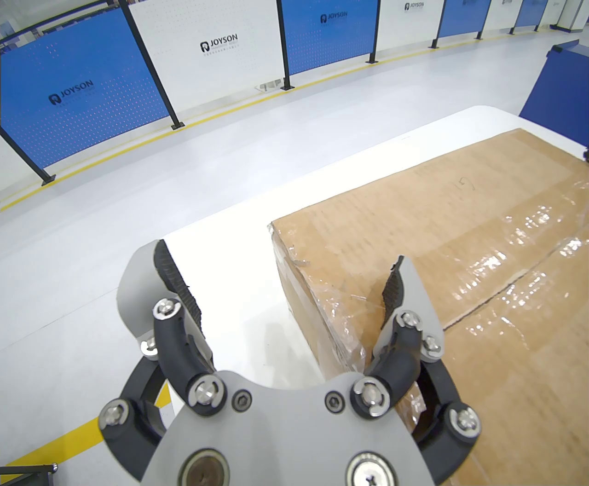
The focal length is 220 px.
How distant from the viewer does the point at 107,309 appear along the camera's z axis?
3.555ft

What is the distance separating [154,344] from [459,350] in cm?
11.9

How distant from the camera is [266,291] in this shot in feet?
1.025

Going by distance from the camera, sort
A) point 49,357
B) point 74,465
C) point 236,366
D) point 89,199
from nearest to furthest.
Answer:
point 236,366 → point 74,465 → point 49,357 → point 89,199

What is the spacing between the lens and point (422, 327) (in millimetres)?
72

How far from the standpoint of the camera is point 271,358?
25.8 cm

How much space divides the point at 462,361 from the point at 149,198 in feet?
6.336

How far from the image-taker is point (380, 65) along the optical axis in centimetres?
302.2

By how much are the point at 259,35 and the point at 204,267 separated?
3033 mm

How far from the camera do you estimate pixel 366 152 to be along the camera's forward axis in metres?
0.505

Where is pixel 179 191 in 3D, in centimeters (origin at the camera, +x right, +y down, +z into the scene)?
(-79.4, -42.9, 162.7)

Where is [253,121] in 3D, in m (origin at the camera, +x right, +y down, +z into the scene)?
(-0.337, -1.311, 2.236)

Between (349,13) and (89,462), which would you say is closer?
(89,462)

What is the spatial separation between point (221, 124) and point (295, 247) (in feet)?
8.583

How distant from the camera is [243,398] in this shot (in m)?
0.067

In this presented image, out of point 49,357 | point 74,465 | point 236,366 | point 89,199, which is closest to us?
point 236,366

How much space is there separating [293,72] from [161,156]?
197.4 cm

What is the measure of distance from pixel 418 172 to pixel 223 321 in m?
0.278

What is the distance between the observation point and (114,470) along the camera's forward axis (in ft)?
2.277

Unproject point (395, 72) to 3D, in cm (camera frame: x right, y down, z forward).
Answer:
(144.9, -233.1, 276.7)

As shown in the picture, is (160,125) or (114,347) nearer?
(114,347)

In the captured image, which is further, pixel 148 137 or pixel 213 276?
pixel 148 137

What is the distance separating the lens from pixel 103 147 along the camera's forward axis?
216.6 cm
